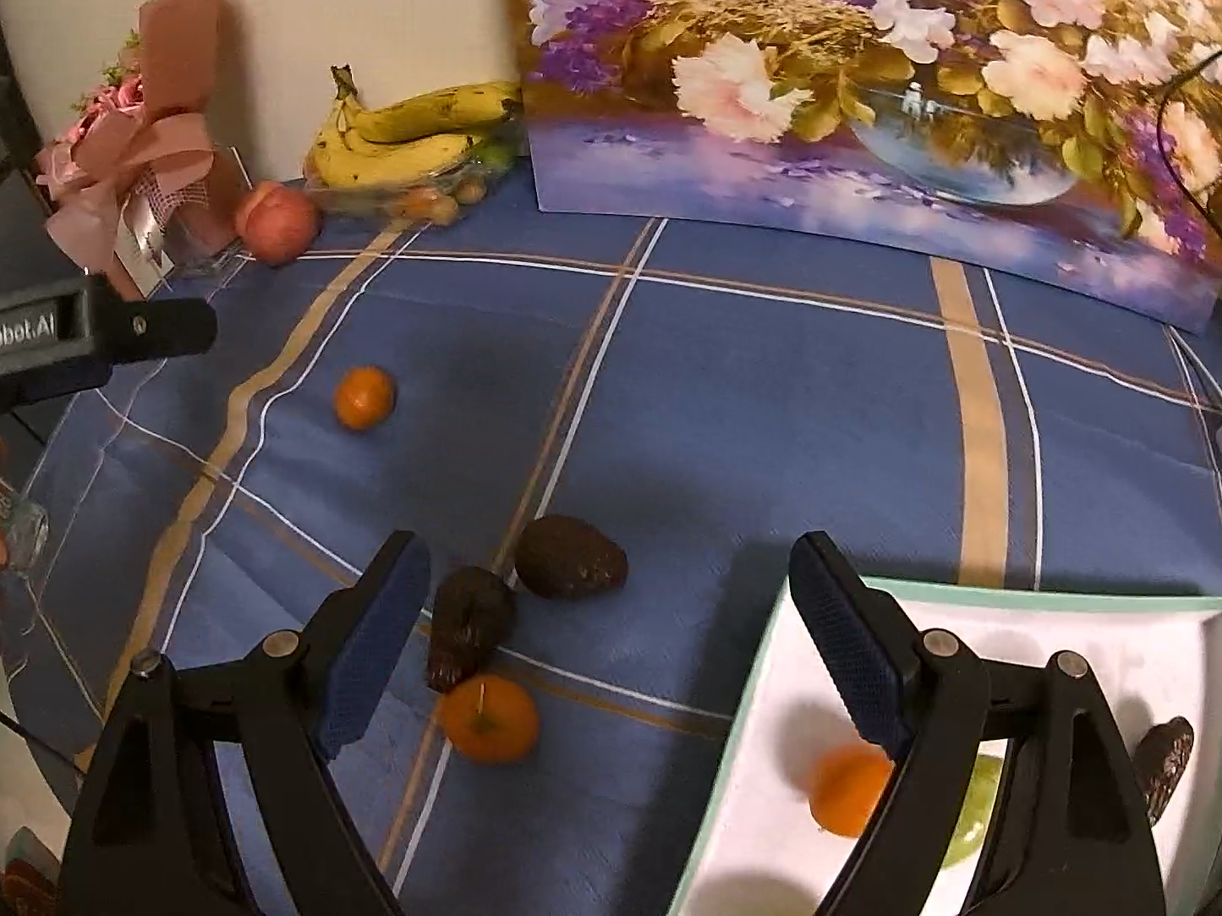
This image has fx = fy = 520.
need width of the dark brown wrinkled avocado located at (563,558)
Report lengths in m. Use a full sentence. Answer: The physical width of the dark brown wrinkled avocado located at (563,558) comes out to 0.043 meters.
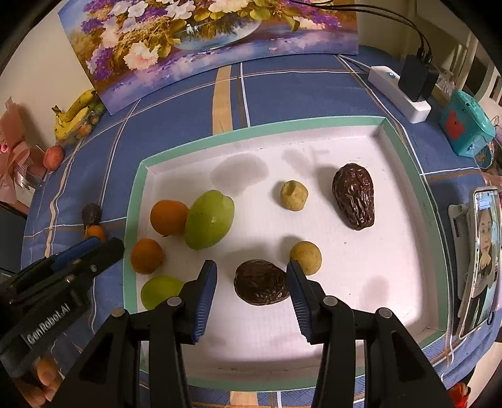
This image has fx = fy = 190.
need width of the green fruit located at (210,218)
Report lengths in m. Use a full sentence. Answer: The physical width of the green fruit located at (210,218) comes out to 0.036 meters.
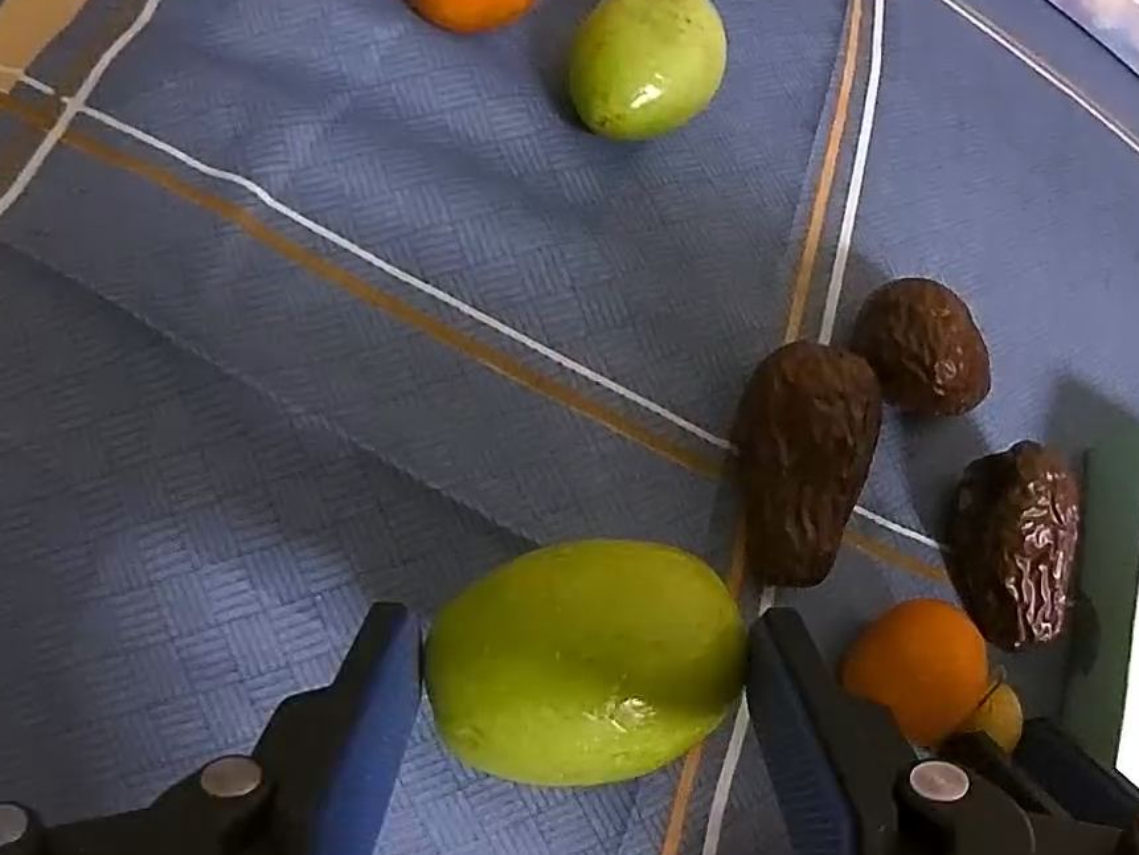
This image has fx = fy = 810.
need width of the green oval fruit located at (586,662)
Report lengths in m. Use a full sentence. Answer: The physical width of the green oval fruit located at (586,662) comes out to 0.048 meters.
